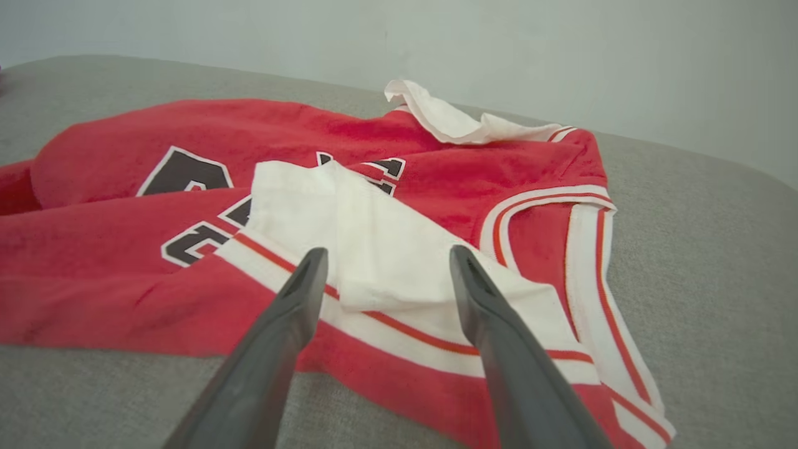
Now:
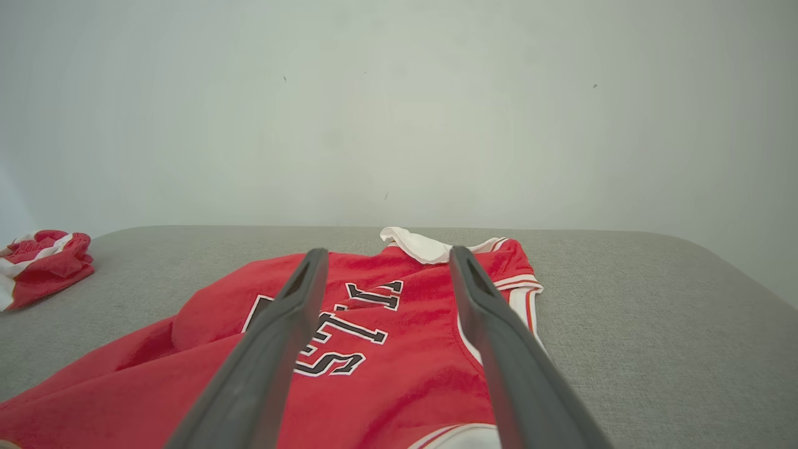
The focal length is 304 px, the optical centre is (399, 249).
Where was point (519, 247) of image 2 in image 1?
[592, 144]
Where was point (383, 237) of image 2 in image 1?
[388, 95]
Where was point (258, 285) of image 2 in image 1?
[173, 130]
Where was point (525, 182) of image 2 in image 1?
[598, 67]
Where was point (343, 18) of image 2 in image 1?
out of view
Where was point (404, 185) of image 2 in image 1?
[431, 43]
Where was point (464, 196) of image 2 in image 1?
[509, 73]
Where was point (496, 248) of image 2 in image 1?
[557, 139]
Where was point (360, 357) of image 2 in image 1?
hidden
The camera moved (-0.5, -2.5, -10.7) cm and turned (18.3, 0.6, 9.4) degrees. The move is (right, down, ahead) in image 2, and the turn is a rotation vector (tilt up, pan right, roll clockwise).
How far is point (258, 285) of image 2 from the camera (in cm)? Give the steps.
Match in image 1: (173, 130)
Lens distortion: small
Corrected for the turn = (173, 130) rotated by (-18.3, -0.6, -9.4) degrees = (172, 268)
Shift in x = 172 − 258 = -86 px
Pixels from centre = 172 − 399 = -227 px
Depth = (focal length × move right − pixels from centre × move ahead) ÷ shift = (304 × (-0.5) − (-227) × (-10.7)) ÷ (-86) = (-152 − 2428.9) ÷ (-86) = -2580.9 ÷ (-86) = 30.0 cm
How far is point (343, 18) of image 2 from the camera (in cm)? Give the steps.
Match in image 1: out of view, so can't triangulate
Depth by eye ≈ 53.1 cm
